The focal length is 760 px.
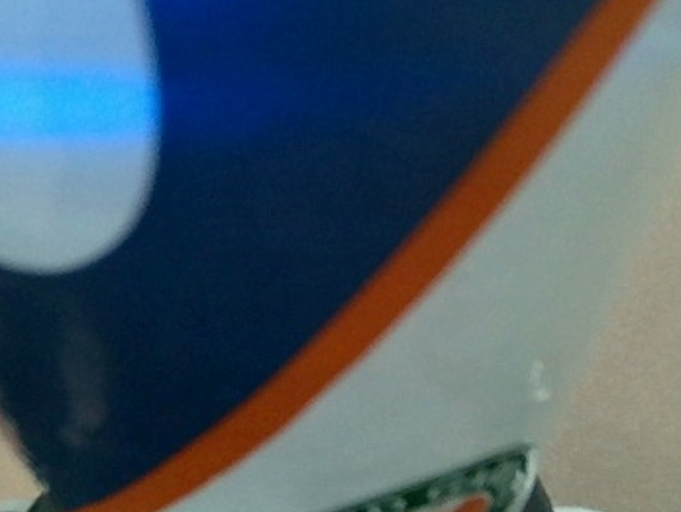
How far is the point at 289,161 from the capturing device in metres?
0.053

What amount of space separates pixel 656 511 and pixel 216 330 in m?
0.163

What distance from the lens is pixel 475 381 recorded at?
0.067 m

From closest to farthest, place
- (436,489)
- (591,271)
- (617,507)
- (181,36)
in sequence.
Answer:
(181,36) → (436,489) → (617,507) → (591,271)

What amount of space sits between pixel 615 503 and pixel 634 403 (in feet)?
0.093

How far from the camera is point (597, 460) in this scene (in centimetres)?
19.4

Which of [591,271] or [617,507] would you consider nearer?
[617,507]

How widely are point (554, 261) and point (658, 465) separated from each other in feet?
0.478

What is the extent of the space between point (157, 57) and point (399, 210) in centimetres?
2.0

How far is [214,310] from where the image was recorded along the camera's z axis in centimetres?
5.9

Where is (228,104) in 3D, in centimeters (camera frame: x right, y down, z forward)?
(-0.8, -1.0, 5.1)

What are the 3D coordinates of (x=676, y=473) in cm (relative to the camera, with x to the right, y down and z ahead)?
(8.4, 5.4, 19.1)

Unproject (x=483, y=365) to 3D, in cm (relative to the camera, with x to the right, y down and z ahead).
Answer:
(1.2, 0.9, 6.6)

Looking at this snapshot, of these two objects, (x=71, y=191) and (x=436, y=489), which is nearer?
(x=71, y=191)

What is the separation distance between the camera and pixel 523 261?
0.060m

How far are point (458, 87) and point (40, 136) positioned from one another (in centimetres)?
2.9

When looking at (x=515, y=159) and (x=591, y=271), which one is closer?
(x=515, y=159)

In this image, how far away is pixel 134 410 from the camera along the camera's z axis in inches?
2.59

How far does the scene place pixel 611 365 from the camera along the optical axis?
0.690ft

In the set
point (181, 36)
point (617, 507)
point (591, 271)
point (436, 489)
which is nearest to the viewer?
point (181, 36)

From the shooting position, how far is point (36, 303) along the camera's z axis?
2.38 inches

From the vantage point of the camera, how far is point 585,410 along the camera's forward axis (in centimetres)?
20.3
